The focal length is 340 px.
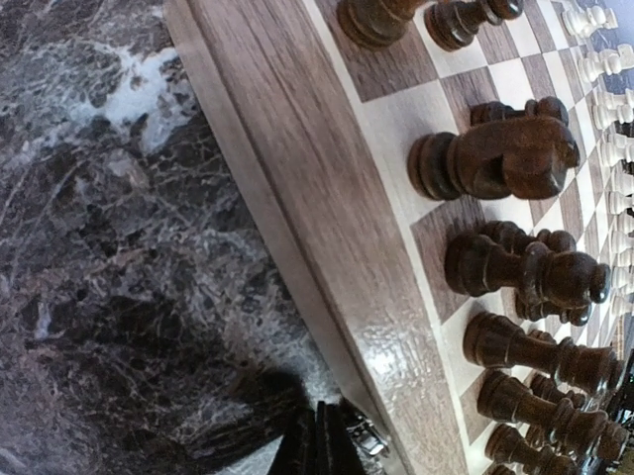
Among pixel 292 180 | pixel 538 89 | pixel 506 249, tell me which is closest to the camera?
pixel 292 180

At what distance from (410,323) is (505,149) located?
0.153 feet

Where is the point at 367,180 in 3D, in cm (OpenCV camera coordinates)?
(1.3, -1.2, 7.2)

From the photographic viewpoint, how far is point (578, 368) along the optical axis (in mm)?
70

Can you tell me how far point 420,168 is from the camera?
7.6 centimetres

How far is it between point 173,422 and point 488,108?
126mm

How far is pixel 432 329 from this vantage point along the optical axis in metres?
0.084

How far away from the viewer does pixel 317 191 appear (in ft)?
0.221

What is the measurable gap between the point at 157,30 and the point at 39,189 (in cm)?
5.0

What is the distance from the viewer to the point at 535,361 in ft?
0.259

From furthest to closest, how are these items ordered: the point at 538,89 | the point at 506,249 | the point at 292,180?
the point at 538,89
the point at 506,249
the point at 292,180

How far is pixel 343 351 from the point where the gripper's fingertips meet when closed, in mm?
30

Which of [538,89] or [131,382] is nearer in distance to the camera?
[131,382]

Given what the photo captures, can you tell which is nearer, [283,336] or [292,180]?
[292,180]

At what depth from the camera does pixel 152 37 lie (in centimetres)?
7.2

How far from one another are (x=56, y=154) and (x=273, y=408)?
0.091 m

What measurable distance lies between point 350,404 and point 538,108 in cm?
10.0

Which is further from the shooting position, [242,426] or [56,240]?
[242,426]

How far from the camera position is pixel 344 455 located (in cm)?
6.3

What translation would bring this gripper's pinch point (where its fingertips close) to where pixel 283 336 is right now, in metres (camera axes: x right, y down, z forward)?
(-0.010, -0.026, 0.001)

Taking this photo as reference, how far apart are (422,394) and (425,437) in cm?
1.8

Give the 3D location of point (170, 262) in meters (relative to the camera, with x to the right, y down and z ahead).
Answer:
(-0.034, 0.006, 0.079)

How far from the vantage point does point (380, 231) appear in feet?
0.244

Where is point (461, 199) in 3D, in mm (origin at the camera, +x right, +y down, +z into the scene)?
(42, -11, 86)

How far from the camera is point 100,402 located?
0.070m

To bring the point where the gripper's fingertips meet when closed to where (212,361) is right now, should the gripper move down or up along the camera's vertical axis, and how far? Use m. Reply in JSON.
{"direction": "up", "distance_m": 0.021}

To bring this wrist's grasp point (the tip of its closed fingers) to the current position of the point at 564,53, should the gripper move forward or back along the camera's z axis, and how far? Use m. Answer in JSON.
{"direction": "forward", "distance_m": 0.040}
